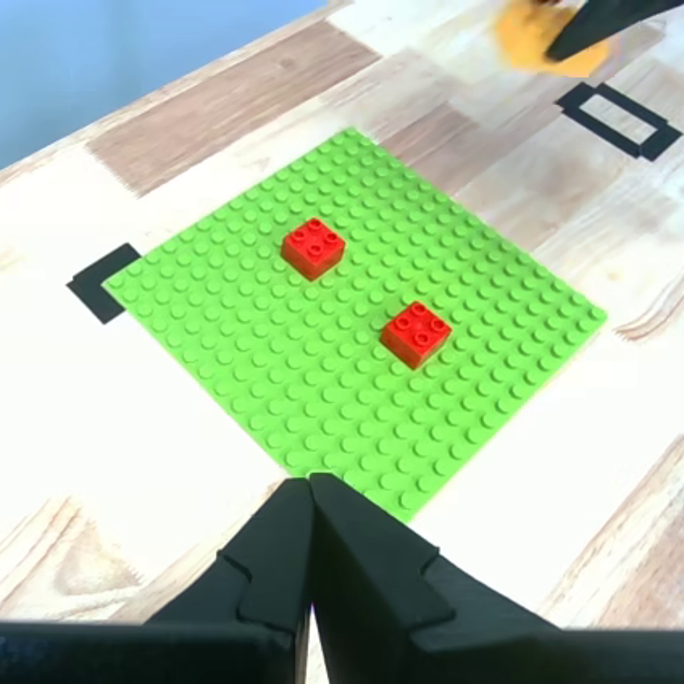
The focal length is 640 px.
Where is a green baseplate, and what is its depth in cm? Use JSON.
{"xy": [271, 349], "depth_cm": 41.7}
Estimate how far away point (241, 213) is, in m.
0.479
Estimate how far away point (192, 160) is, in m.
0.506
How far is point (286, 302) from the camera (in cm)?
43.8
